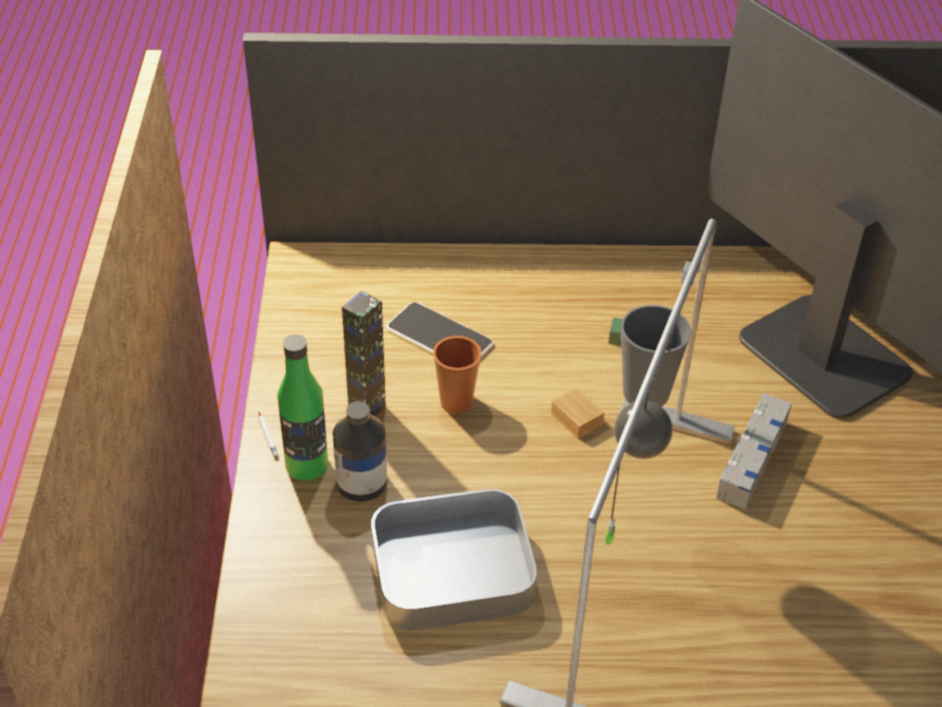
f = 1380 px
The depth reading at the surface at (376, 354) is 6.2 ft.
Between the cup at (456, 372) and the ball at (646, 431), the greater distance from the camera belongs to the cup.
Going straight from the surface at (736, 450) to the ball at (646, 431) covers 1.2 ft.
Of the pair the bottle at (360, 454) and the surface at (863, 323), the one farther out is the surface at (863, 323).
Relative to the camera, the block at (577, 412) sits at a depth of 6.3 ft.
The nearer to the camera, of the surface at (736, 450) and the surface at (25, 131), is the surface at (736, 450).
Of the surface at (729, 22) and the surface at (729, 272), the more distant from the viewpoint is the surface at (729, 22).
